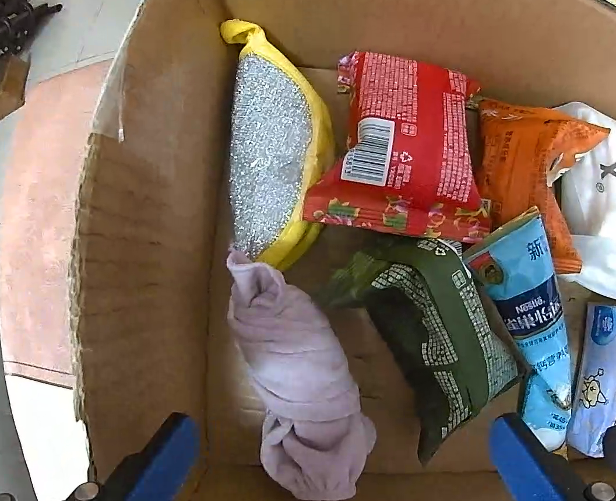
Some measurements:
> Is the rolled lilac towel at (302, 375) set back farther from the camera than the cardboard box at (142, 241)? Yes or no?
Yes.
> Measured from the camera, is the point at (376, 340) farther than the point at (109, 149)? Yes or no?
Yes.
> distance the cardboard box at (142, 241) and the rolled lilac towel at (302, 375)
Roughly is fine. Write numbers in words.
Eighty-six millimetres.
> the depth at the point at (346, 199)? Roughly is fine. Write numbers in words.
One hundred fifty-three millimetres.
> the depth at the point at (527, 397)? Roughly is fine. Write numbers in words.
One hundred sixty-three millimetres.
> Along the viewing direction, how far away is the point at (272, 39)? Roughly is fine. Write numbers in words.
One hundred sixty-nine millimetres.
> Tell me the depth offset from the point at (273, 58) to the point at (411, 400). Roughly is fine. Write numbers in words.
Twenty-four millimetres.
